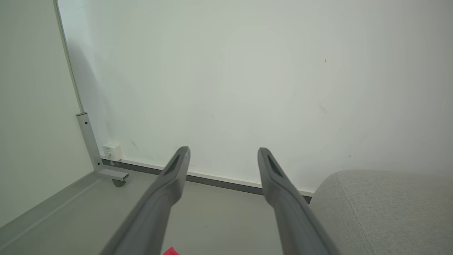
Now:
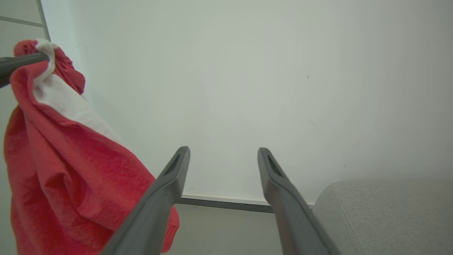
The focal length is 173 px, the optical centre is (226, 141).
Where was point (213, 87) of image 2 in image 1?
[224, 61]
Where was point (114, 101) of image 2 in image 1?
[118, 66]
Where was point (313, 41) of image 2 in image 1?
[337, 22]
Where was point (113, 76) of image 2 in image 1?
[119, 39]
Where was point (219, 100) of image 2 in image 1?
[229, 76]
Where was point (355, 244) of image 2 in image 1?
[358, 230]
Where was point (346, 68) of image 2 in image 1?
[367, 55]
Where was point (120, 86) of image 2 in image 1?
[126, 51]
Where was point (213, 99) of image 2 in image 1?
[223, 74]
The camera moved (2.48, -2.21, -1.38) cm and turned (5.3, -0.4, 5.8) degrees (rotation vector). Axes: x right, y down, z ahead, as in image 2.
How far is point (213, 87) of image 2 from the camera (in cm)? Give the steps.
In image 1: (224, 61)
Lens distortion: small
With the camera's turn undone = (224, 61) rotated by (-5.3, 0.4, -5.8) degrees = (218, 80)
Parallax in y = 80 - 87 = -7 px, too small to triangulate
Estimated depth ≈ 69.4 cm
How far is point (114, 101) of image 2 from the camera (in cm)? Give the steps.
In image 1: (118, 66)
Lens distortion: small
With the camera's turn undone = (118, 66) rotated by (-5.3, 0.4, -5.8) degrees = (117, 95)
Parallax in y = 95 - 101 = -6 px, too small to triangulate
Estimated depth ≈ 83.7 cm
